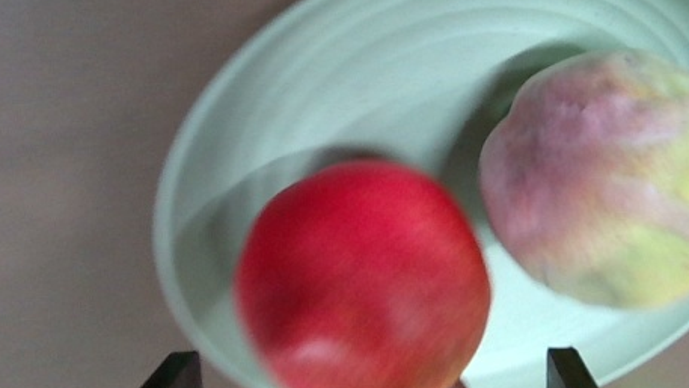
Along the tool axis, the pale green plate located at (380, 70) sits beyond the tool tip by 0.03 m.
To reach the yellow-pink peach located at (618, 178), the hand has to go right.
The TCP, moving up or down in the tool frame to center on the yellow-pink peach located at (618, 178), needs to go 0.05 m up.
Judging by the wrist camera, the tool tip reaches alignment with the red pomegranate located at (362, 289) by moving up.
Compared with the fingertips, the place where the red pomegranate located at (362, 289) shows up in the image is higher.
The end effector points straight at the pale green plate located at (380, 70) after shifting 0.00 m right and 0.08 m up.
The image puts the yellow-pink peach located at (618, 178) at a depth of 0.15 m.
